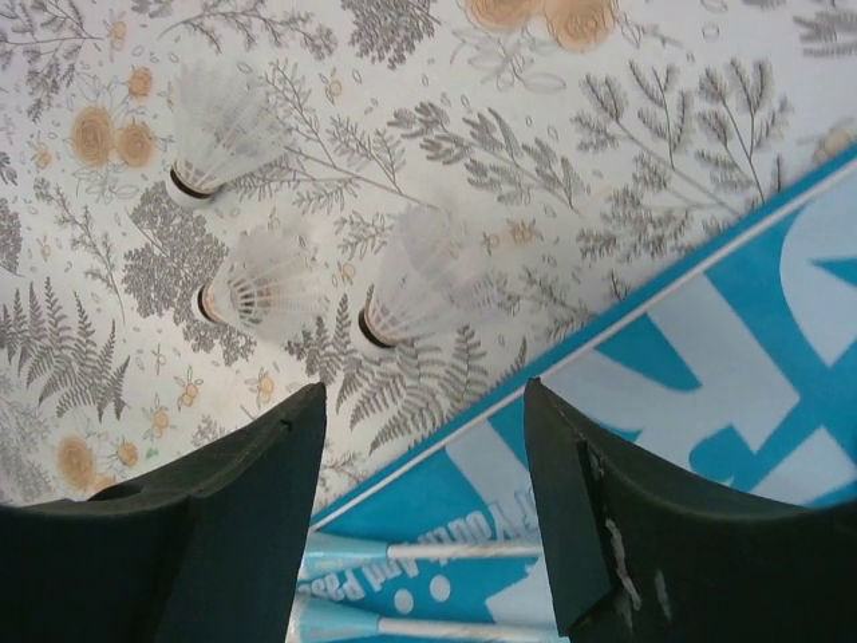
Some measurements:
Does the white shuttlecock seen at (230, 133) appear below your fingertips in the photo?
no
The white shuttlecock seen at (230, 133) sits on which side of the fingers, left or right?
left
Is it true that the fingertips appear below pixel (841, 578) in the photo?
no
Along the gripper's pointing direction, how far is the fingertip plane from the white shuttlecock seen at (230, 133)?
about 8.1 inches
